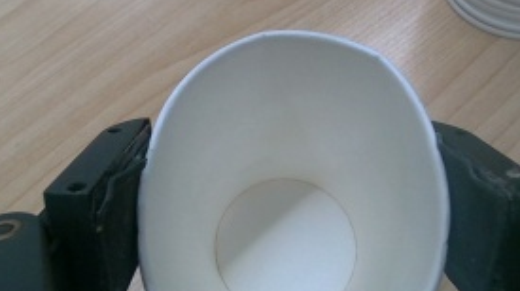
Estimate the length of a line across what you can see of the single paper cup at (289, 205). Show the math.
True size ≈ 6.4 cm
Edges: (138, 205), (447, 205)
Size in the image = 447 − 138 = 309 px
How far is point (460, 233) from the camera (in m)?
0.082
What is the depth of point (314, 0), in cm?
21.2
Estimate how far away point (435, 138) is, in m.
0.090
